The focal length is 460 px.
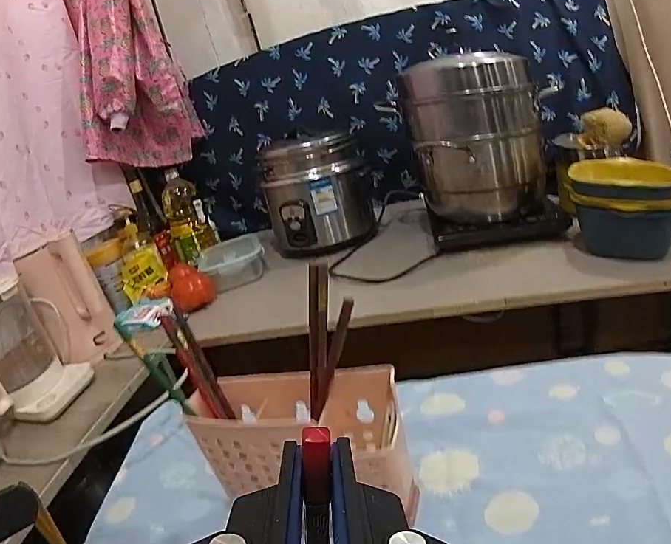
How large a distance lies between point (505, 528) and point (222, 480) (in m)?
0.272

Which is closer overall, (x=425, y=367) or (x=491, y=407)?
(x=491, y=407)

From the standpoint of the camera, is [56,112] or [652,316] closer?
[652,316]

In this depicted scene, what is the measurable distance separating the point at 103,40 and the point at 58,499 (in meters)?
1.098

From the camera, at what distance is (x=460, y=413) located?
0.497 m

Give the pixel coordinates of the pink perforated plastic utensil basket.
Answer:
(360, 431)

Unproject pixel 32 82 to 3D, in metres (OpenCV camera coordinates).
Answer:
(-0.784, -0.544, 0.952)

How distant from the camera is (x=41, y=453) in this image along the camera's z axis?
515 millimetres

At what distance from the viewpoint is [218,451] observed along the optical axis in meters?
0.381

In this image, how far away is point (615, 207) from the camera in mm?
650

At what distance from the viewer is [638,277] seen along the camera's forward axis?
0.638 meters

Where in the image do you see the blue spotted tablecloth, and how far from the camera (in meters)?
(575,483), 0.357 meters

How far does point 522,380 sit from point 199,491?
417 mm

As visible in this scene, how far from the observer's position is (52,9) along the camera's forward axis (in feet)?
3.238

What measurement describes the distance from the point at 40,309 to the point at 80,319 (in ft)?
0.261

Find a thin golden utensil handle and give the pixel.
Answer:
(58,538)

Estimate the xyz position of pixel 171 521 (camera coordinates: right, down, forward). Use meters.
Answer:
(-0.188, 0.278, 0.439)

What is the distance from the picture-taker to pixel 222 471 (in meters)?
0.397

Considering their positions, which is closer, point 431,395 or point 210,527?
point 210,527

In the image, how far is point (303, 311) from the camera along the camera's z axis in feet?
2.633
